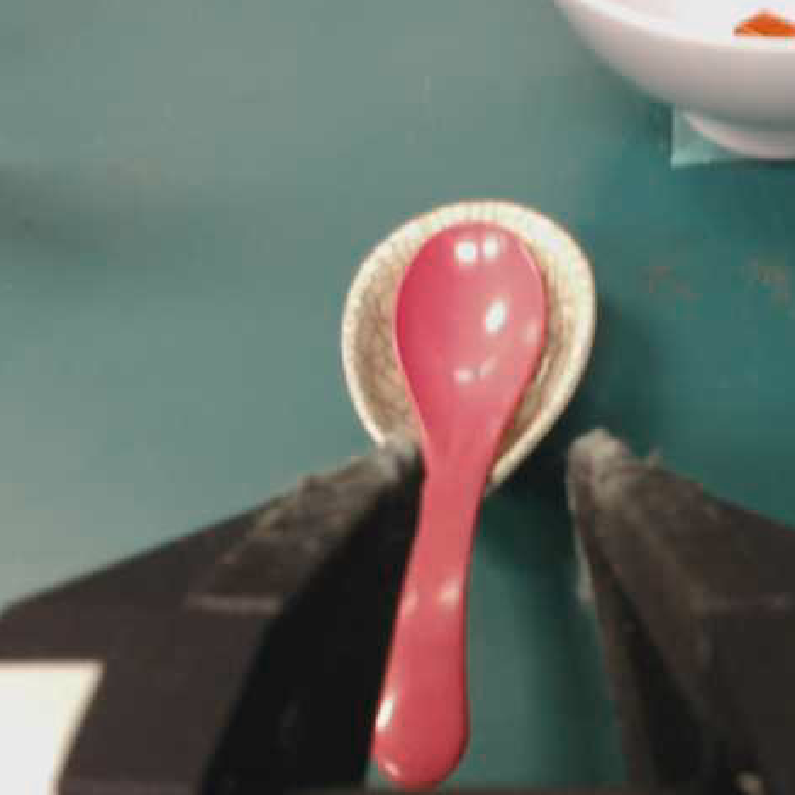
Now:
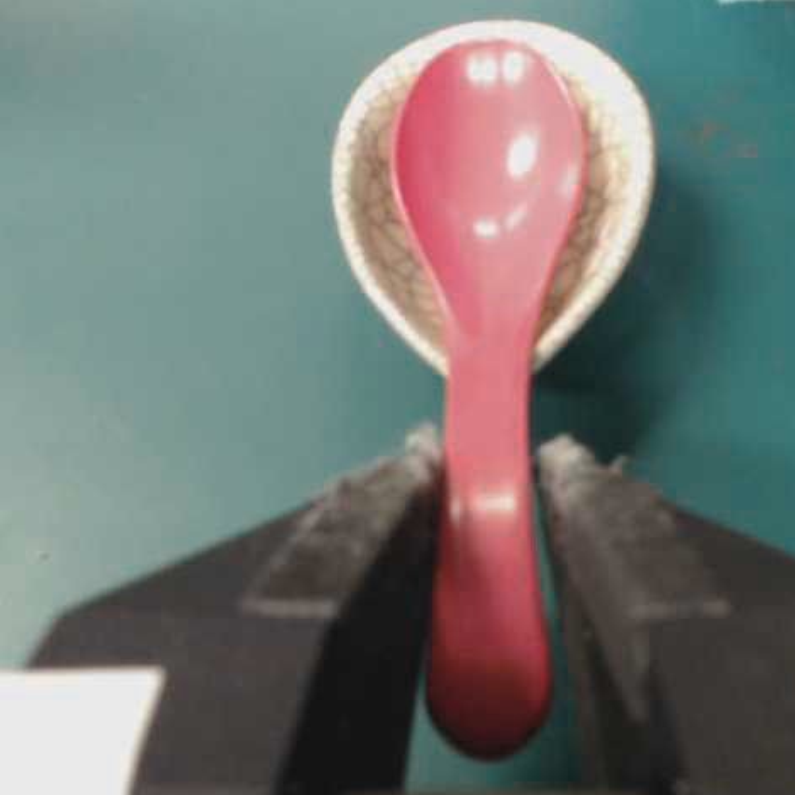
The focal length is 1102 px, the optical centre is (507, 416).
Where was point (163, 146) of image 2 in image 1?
[216, 308]
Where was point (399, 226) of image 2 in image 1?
[396, 372]
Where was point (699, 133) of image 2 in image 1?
[649, 279]
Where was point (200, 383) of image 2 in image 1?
[242, 502]
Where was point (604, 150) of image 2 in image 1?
[559, 303]
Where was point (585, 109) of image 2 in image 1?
[545, 271]
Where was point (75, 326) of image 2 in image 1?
[145, 458]
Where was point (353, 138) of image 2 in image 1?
[358, 304]
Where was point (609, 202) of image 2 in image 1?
[562, 346]
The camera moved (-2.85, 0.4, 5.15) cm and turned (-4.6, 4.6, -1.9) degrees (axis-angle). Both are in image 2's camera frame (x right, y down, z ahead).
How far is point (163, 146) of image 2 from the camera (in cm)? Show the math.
Same point in image 1: (216, 308)
Lens distortion: small
With the camera's turn undone = (216, 308) rotated by (4.6, -4.6, 1.9) degrees = (120, 202)
Parallax in y = 202 - 146 = 56 px
Pixels from centre = 202 - 416 = -214 px
Depth = (focal length * move down - pixels from centre * move ahead) / parallax = (1102 * 0.4 - (-214) * 5.15) / 56 = (440.8 - (-1102.1)) / 56 = 1542.9 / 56 = 27.6 cm
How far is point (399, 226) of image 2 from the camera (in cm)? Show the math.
Same point in image 1: (396, 372)
Lens distortion: small
With the camera's turn undone = (396, 372) rotated by (4.6, -4.6, 1.9) degrees = (308, 277)
Parallax in x = 308 - 399 = -91 px
Pixels from centre = 308 - 507 = -199 px
Depth = (focal length * move right - pixels from centre * move ahead) / parallax = (1102 * (-2.85) - (-199) * 5.15) / (-91) = (-3140.7 - (-1024.85)) / (-91) = -2115.85 / (-91) = 23.3 cm
